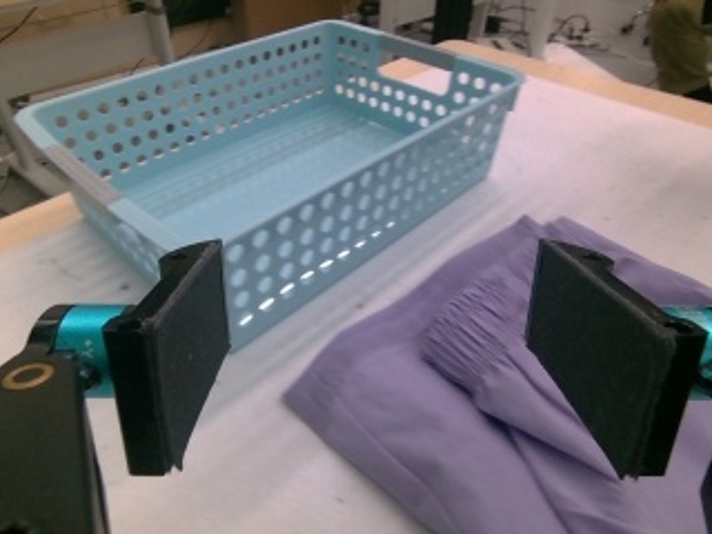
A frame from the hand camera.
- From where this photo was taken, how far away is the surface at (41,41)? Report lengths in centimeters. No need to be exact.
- 147 cm
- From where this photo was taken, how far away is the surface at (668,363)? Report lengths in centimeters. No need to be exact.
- 7 cm
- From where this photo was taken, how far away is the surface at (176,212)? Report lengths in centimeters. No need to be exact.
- 36 cm
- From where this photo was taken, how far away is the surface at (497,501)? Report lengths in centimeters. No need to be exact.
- 18 cm
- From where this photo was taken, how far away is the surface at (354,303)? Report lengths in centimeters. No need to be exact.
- 30 cm
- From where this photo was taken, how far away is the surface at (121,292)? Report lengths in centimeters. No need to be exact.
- 30 cm
